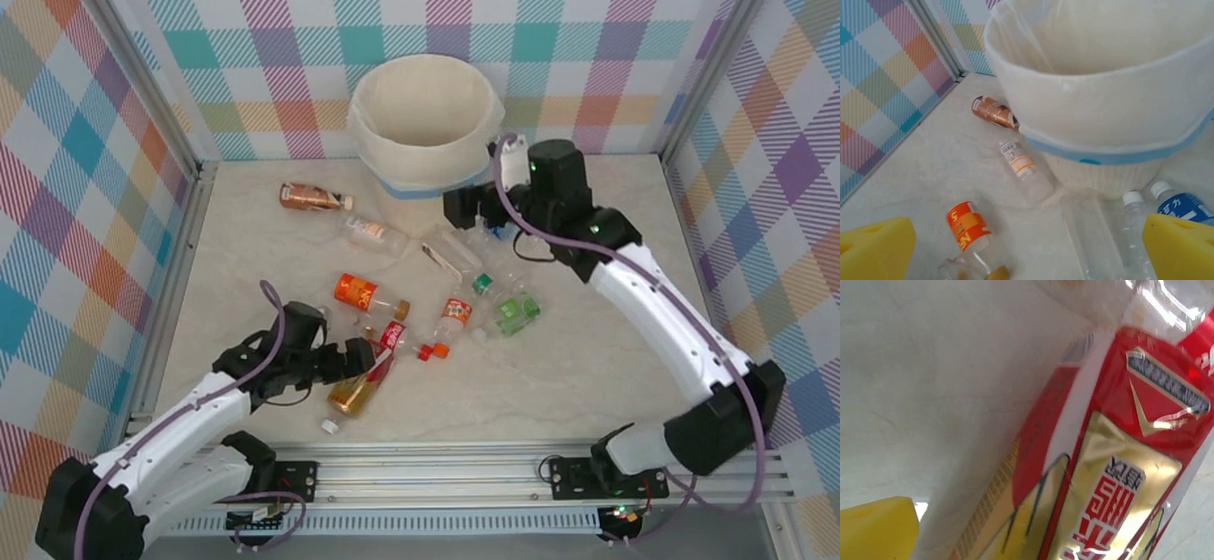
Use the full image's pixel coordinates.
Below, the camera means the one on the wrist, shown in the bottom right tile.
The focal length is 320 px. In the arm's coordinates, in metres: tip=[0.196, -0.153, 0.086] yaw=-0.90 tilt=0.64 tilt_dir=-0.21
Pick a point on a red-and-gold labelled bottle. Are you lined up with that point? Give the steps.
Red-and-gold labelled bottle: at (1105, 498)
Where the gripper would land if lowered vertically: (1059, 500)
Offset right in the picture ~ 0.014 m
Offset up in the picture ~ -0.001 m
Picture right, in the arm's axes = (cos(yaw), sin(yaw)) = (cos(-0.90), sin(-0.90)) = (0.622, -0.783)
Picture up, in the arm's axes = (-sin(yaw), cos(yaw)) = (0.783, 0.622)
Move = offset right * picture right + offset up * picture up = 0.014 * (0.622, -0.783) + (-0.001) * (0.783, 0.622) = (0.008, -0.012) m
Target = tip + move = (0.196, -0.153) + (0.008, -0.012) = (0.204, -0.165) m
Distance to move = sqrt(0.008**2 + (-0.012)**2) = 0.014 m
Lined up (within 0.02 m)? 0.014 < 0.02, so yes
